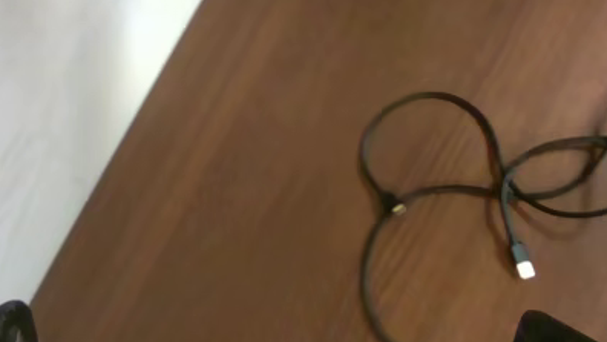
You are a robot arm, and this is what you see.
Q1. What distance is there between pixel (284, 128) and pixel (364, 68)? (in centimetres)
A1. about 12 cm

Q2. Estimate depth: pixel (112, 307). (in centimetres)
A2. about 63 cm

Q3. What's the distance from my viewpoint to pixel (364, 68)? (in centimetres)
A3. about 60 cm

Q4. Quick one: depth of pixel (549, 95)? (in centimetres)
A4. about 52 cm

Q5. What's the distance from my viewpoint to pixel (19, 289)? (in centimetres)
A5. about 65 cm

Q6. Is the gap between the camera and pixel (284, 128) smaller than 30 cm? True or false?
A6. false

